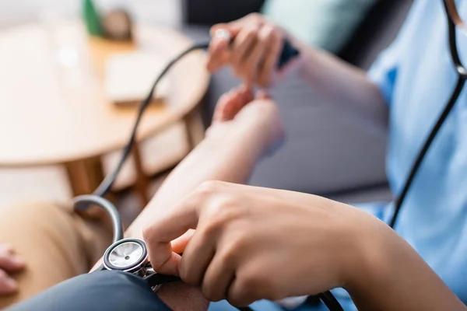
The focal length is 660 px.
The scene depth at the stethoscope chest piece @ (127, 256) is 64 cm.
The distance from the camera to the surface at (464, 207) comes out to 76 cm.
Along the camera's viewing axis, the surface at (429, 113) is 85 cm out.
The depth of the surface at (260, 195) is 60 cm.
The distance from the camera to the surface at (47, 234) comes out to 85 cm.
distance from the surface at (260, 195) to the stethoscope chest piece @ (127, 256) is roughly 15 cm
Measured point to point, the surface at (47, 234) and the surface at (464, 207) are 52 cm apart.
